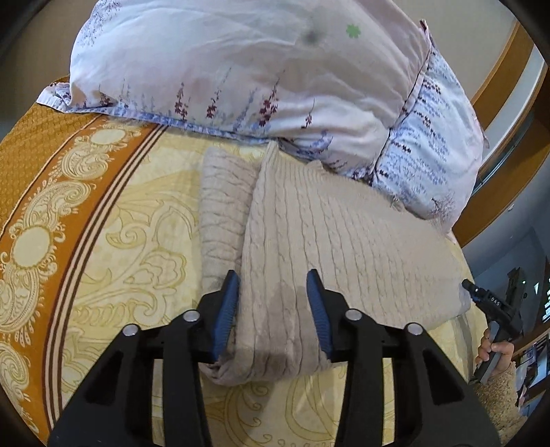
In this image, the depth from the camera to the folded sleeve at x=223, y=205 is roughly 6 in.
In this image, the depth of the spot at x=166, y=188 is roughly 7 in.
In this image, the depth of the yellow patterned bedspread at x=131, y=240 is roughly 5 in.
